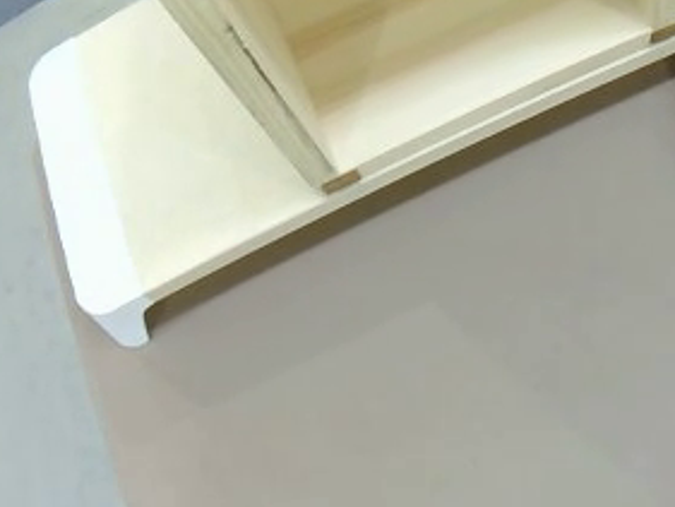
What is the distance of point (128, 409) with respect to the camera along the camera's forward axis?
0.522 meters

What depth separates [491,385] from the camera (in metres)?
0.465

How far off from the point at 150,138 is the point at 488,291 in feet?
0.724

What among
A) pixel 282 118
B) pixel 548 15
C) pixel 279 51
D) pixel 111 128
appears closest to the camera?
pixel 282 118

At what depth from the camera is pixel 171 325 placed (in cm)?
53.0

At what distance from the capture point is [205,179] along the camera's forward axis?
495mm

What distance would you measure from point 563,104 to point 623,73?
5.7 centimetres

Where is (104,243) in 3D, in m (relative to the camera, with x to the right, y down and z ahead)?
(-0.137, -0.007, 0.500)

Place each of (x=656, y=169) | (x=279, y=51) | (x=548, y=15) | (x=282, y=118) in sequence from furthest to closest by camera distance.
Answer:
1. (x=656, y=169)
2. (x=548, y=15)
3. (x=279, y=51)
4. (x=282, y=118)

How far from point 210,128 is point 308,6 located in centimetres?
9.0

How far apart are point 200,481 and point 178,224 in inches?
5.84

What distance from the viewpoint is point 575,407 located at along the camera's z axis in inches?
17.66

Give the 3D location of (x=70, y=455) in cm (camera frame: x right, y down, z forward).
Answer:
(-47.2, 33.7, 144.3)

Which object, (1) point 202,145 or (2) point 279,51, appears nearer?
(2) point 279,51

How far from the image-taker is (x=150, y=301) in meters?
0.492

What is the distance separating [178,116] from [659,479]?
1.128ft

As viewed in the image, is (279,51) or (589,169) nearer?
(279,51)

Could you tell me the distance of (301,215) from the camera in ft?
1.537

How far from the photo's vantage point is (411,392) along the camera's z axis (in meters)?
0.476

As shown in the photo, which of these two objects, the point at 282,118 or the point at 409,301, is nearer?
the point at 282,118

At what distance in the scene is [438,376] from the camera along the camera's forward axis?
47.5cm

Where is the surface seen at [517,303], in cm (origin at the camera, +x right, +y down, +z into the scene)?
(9.9, 2.8, 47.4)

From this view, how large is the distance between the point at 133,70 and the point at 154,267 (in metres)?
0.135
